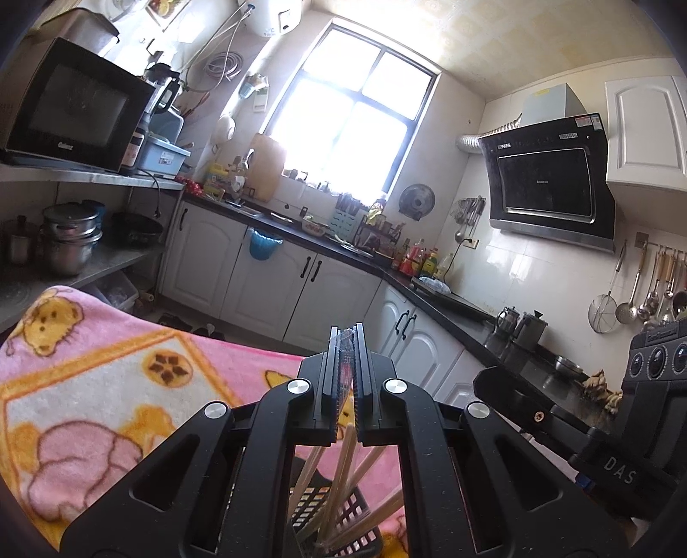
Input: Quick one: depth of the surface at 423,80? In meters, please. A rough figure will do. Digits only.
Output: 2.0
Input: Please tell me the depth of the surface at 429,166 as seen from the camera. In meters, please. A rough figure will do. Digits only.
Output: 2.0
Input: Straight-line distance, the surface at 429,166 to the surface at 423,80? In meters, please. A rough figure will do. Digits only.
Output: 1.0
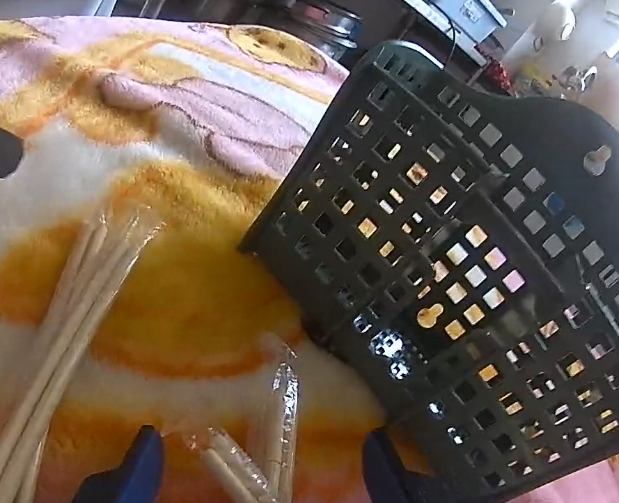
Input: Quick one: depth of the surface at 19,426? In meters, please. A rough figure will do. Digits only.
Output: 0.1
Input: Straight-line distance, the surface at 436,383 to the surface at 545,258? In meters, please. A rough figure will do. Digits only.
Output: 0.1
